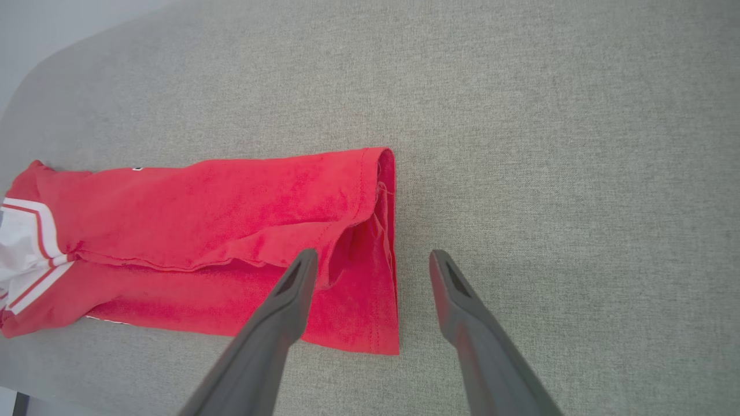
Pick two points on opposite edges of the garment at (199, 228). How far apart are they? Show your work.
Actual span ~ 12.7 cm
Opposite edges: (199, 163), (199, 331)
Apparent span = 331 - 163 = 168 px
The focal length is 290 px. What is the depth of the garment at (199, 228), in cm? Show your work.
Depth = focal length * actual span / apparent span = 290 * 12.7 / 168 = 21.9 cm
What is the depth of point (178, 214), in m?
0.221
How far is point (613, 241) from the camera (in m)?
0.159
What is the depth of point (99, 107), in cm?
32.8
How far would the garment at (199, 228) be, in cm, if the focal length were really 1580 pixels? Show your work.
Depth = focal length * actual span / apparent span = 1580 * 12.7 / 168 = 119.4 cm
